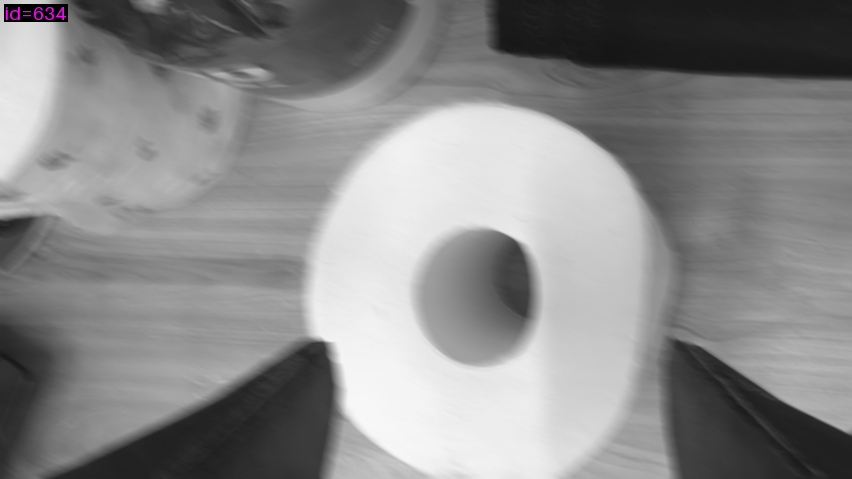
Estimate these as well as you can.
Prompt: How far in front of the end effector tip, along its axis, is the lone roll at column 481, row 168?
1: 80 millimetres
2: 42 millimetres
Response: 1

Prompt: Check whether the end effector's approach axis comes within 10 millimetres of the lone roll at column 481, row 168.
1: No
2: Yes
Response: 1

